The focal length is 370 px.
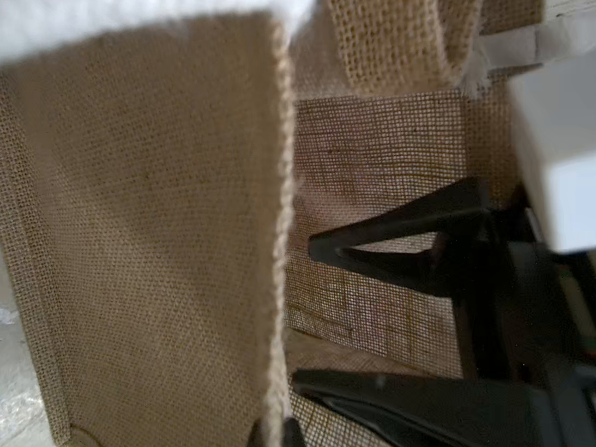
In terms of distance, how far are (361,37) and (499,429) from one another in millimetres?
109

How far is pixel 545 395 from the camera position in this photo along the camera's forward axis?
11.3 cm

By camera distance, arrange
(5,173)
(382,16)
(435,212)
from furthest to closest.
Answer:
1. (5,173)
2. (435,212)
3. (382,16)

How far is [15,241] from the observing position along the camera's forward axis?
19.8 cm

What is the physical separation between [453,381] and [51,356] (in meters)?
0.218

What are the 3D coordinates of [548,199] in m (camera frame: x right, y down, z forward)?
(0.060, -0.006, 0.089)

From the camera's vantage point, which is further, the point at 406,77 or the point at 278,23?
the point at 406,77

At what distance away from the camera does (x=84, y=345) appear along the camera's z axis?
0.195 meters

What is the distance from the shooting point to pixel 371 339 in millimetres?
253

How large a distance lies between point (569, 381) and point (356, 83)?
10.4 centimetres

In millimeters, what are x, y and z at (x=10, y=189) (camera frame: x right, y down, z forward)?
(-155, -17, 190)

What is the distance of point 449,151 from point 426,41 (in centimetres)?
10.9

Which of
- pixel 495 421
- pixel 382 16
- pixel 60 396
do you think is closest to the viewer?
pixel 382 16

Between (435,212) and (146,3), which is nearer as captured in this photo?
(146,3)

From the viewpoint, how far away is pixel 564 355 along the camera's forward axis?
11.9cm

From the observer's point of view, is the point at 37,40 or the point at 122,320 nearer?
the point at 37,40

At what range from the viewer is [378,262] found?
182 millimetres

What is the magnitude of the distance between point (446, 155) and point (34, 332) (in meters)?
0.247

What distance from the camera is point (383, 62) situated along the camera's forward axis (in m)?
0.083

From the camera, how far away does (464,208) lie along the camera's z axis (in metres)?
0.153

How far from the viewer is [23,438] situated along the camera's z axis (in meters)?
0.233

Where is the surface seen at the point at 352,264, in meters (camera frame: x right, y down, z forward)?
(0.026, 0.018, 0.181)
